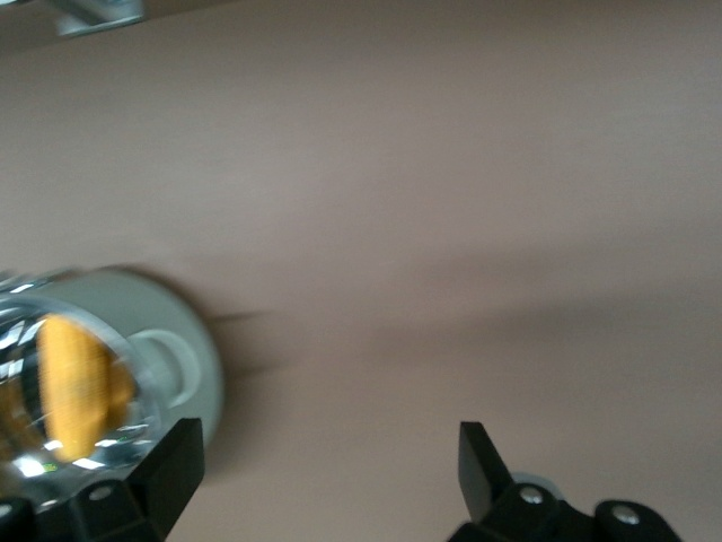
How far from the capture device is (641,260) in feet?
1.44

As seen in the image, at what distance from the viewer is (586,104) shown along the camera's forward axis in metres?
0.42

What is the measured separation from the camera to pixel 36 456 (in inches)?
17.83

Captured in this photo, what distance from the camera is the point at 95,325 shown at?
1.278 feet

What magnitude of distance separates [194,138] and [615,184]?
1.416 feet

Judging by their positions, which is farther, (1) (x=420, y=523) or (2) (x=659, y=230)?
(1) (x=420, y=523)

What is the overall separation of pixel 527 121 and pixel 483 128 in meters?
0.04

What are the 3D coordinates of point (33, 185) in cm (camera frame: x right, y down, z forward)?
(-36.6, -9.6, 47.9)

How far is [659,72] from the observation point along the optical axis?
412 mm

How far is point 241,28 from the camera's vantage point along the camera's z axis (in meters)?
0.44

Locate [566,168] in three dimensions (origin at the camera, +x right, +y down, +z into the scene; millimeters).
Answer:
(202, -103, 431)

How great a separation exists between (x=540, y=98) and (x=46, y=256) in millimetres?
557

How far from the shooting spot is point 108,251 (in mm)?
483

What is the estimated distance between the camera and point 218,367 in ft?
1.58

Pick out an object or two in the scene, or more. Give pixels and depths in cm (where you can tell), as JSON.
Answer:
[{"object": "pot", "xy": [134, 373]}, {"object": "corn", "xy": [71, 388], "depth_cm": 42.5}]

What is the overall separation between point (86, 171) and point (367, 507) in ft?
1.61

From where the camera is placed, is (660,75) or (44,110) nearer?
(660,75)

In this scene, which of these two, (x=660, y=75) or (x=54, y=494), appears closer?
(x=660, y=75)
